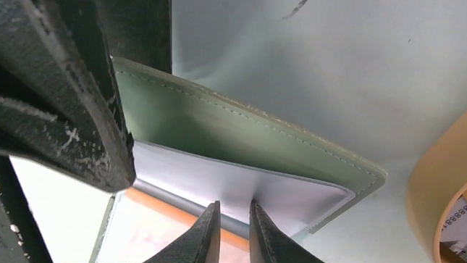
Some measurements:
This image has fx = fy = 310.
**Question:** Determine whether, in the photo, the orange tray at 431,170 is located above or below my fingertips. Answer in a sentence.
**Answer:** The orange tray at 431,170 appears above the fingertips in the photo.

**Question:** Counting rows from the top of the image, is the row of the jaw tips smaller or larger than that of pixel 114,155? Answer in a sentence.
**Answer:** The row number is larger for the jaw tips.

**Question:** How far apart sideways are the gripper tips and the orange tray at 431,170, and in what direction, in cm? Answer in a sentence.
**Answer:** It comes to 8.1 centimetres right.

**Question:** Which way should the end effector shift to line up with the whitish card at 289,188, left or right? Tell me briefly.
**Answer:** Right.

